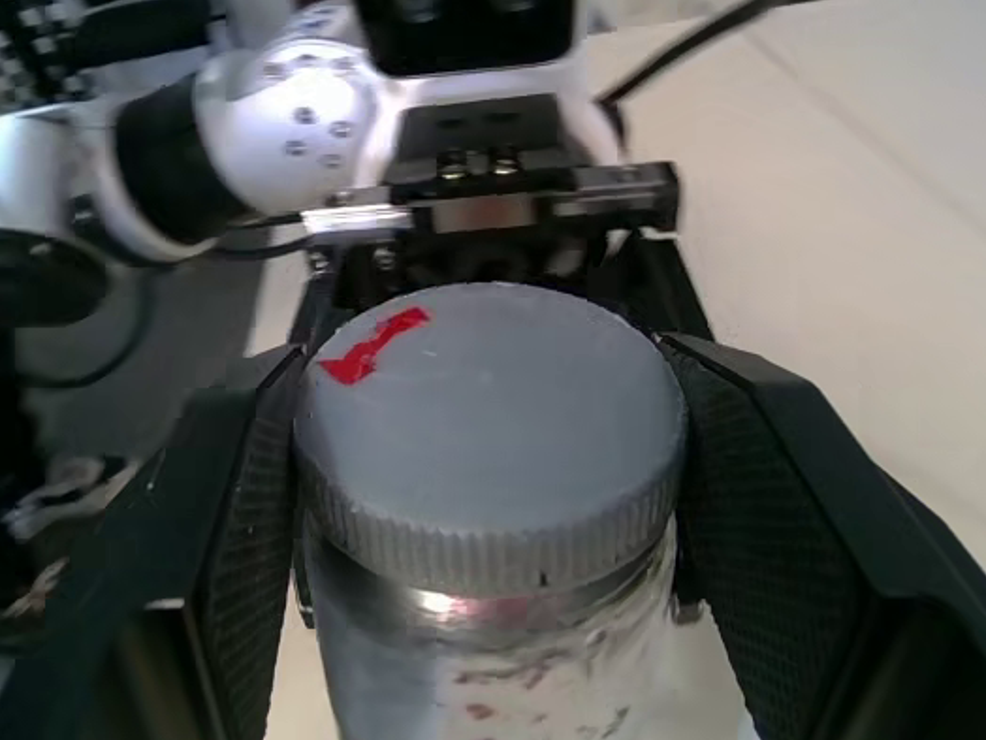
The grey lid seen at (501, 458) has a width of 4 centimetres.
